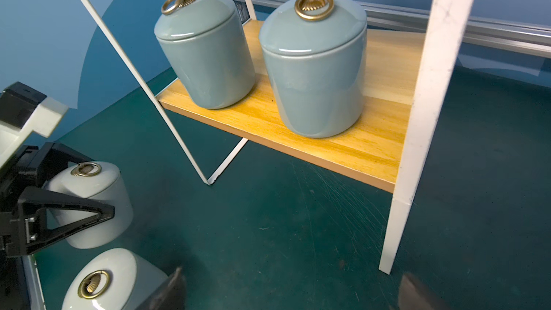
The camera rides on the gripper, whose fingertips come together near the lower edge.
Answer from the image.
The remaining forward travel before the fingers are even with the white canister at <95, 188> is 16.4 centimetres.
In the photo, the white canister at <95, 188> is found to the left of the gripper.
